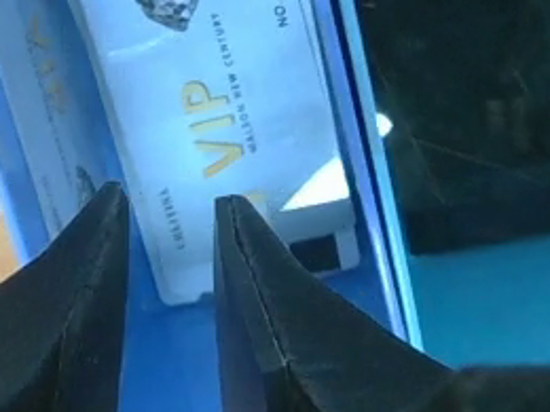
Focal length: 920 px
From the camera's viewpoint, the farther of pixel 138,34 and pixel 34,345 is pixel 138,34.
The camera's distance to pixel 453,102 comes out to 24.1 cm.
The camera's distance to pixel 523,201 comes out to 25.3 cm.
The camera's distance to pixel 53,30 comes out to 22.0 cm.
The estimated depth of pixel 244,159 from the camera is 24.7 cm.
The range from the camera to pixel 229,184 is 25.0 cm.
The Euclidean distance from pixel 523,201 to pixel 53,30 measures 13.1 cm.
